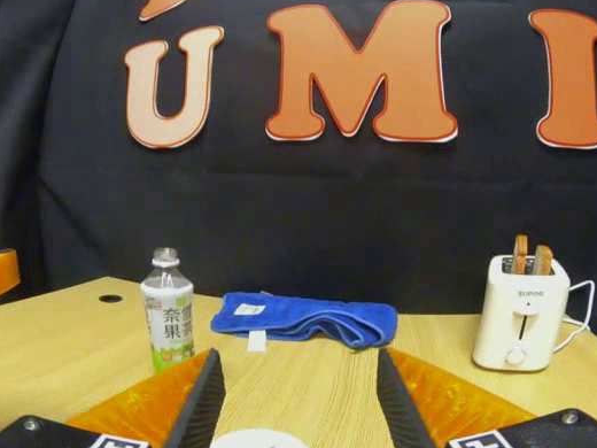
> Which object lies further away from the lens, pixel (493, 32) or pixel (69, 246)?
Pixel (69, 246).
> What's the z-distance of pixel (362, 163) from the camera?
62.2 centimeters.
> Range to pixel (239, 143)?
69.2 centimeters.
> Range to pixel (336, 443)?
31.3 centimeters.
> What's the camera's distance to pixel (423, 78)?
55.4 centimeters.
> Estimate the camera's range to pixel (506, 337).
39.7 centimeters.
